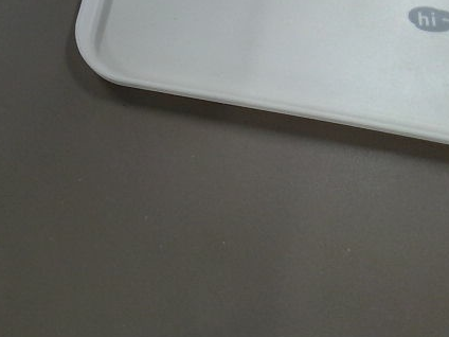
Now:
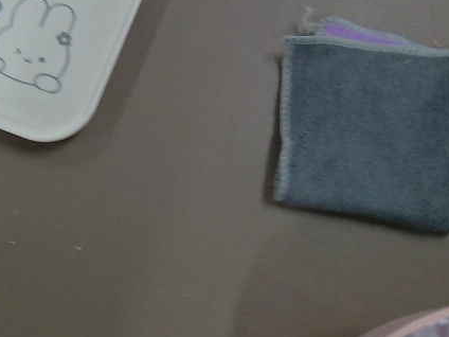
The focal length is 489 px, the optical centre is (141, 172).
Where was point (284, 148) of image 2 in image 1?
out of view
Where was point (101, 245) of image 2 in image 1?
out of view
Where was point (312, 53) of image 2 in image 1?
out of view
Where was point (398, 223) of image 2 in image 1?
out of view
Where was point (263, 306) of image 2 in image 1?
out of view
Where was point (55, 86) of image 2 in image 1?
out of view
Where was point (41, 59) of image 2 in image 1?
out of view
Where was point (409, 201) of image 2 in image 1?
out of view
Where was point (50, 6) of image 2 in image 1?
out of view
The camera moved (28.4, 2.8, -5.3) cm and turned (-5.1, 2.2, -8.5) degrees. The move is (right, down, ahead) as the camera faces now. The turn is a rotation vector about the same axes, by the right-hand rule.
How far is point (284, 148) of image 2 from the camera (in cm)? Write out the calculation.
Same point in image 1: out of view, so can't triangulate
Depth by eye ≈ 31.4 cm
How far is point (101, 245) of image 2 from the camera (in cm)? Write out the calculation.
Same point in image 1: out of view, so can't triangulate
Depth by eye ≈ 31.3 cm
